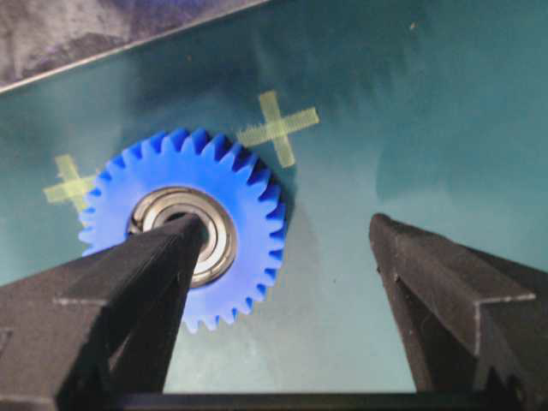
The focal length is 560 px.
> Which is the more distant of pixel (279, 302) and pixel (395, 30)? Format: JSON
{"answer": "pixel (279, 302)"}
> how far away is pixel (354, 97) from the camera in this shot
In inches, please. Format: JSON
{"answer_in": 6.5}
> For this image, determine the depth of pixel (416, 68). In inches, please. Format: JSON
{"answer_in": 6.4}
